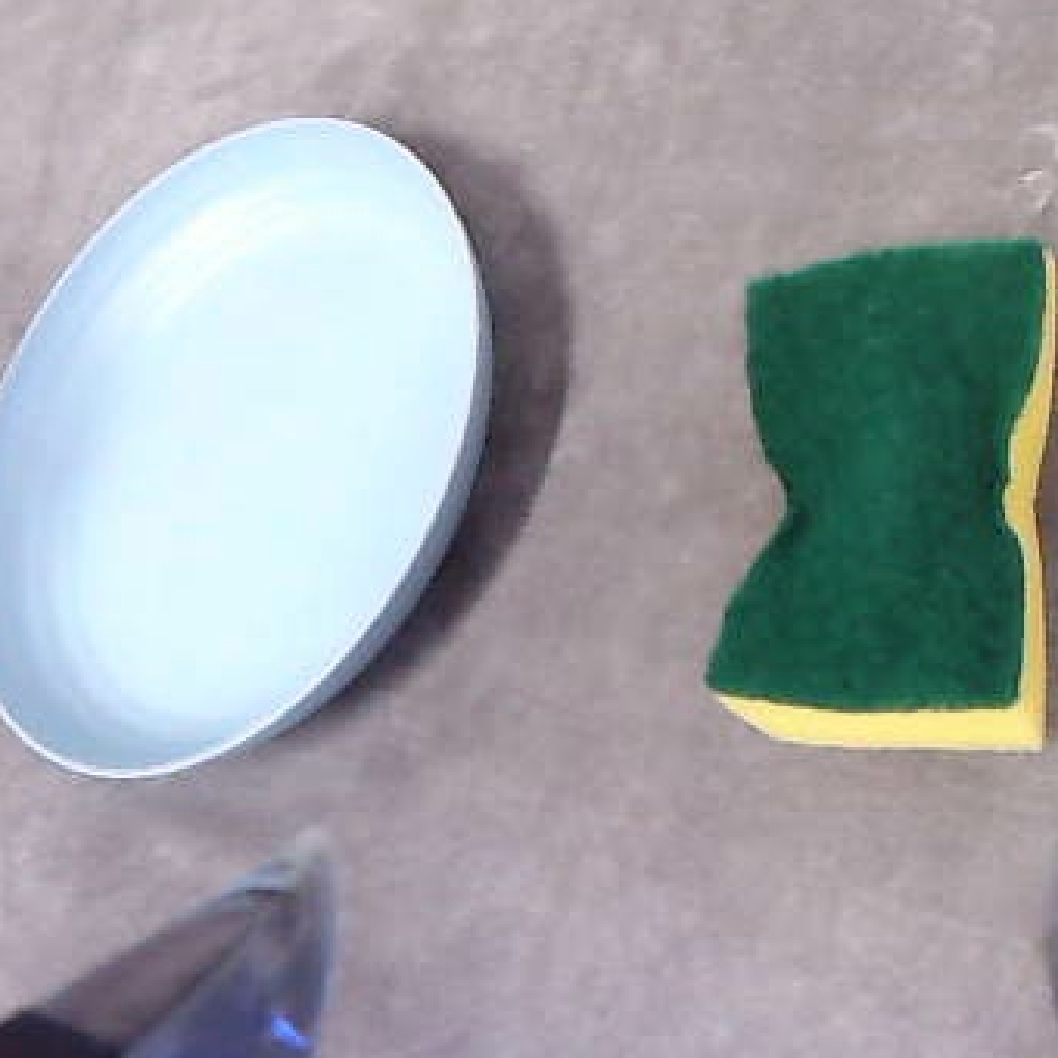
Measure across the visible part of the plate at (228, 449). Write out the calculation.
Physical span ≈ 19.8 cm
Opposite edges: (72, 766), (386, 137)
Span in the image = √((386 - 72)² + (766 - 137)²) = 703 px
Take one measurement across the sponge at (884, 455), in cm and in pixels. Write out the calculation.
Physical span ≈ 10.5 cm
Opposite edges: (876, 746), (890, 251)
Span in the image = √((890 - 876)² + (746 - 251)²) = 495 px
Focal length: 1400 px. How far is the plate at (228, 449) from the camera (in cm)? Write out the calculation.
Depth = focal length × physical span / span in the image = 1400 × 19.8 / 703 = 39.4 cm
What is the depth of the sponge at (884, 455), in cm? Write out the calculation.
Depth = focal length × physical span / span in the image = 1400 × 10.5 / 495 = 29.7 cm
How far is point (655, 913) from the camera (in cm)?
31.9
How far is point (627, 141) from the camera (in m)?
0.389
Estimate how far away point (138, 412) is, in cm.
44.3
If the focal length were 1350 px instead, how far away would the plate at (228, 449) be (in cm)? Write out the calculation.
Depth = focal length × physical span / span in the image = 1350 × 19.8 / 703 = 38.0 cm
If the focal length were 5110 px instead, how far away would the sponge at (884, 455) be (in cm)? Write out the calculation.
Depth = focal length × physical span / span in the image = 5110 × 10.5 / 495 = 108.4 cm
